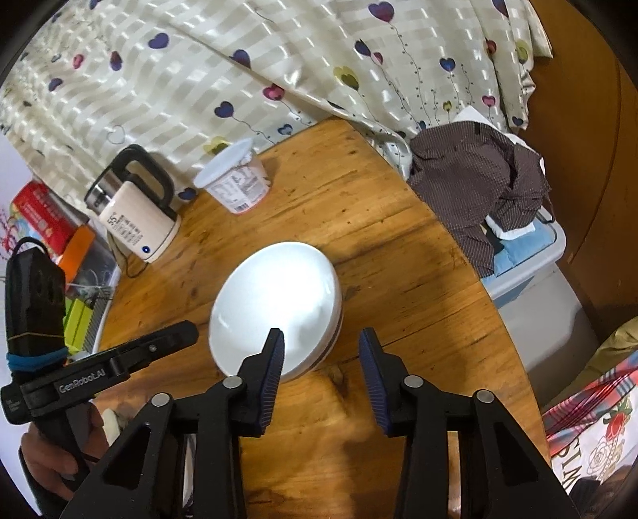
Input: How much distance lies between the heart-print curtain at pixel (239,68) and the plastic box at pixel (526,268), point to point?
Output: About 81.1 cm, straight-line.
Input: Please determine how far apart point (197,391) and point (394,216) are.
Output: It's about 29.1 cm.
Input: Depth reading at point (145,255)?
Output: About 46.8 cm.
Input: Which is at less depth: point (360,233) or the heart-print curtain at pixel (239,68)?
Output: point (360,233)
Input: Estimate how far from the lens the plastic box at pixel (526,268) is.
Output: 42.6 cm from the camera.
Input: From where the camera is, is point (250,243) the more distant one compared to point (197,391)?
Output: yes
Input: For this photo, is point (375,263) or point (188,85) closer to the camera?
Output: Point (375,263) is closer to the camera.
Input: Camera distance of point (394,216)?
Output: 24.4 cm.
